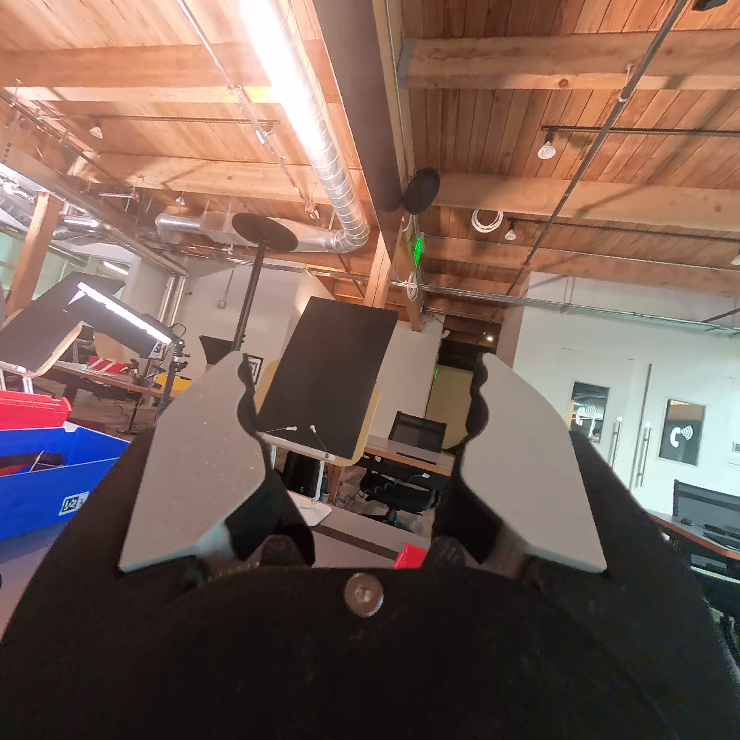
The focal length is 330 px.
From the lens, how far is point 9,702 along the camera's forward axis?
0.041m

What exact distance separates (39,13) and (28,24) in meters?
0.247

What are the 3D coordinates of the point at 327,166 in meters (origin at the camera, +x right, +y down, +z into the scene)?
(-0.323, -1.518, 2.424)

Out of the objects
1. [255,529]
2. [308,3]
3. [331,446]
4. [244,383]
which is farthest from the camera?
[308,3]

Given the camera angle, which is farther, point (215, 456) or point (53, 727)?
point (215, 456)

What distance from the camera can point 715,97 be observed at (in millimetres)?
2178

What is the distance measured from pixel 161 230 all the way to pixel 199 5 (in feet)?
9.905

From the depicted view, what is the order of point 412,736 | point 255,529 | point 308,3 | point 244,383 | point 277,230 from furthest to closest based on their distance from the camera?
point 308,3 > point 277,230 > point 244,383 > point 255,529 > point 412,736

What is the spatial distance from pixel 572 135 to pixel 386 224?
1.632 meters

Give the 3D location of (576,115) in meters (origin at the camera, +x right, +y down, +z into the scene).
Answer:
(1.545, -1.915, 2.492)

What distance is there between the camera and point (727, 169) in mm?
2660

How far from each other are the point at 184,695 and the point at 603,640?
59mm

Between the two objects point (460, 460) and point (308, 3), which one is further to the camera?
point (308, 3)

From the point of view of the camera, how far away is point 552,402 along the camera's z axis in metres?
4.663

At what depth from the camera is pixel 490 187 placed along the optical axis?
322.2 centimetres

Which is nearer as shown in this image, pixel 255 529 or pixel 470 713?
pixel 470 713

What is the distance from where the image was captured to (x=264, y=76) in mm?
2378

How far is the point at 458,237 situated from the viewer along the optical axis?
449.3 centimetres

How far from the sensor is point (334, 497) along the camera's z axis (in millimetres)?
3022

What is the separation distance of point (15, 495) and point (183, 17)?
137.61 inches

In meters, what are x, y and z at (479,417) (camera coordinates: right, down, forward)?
(0.032, 0.014, 0.098)

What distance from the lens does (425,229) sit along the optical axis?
176.11 inches

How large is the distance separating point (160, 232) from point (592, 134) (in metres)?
5.239
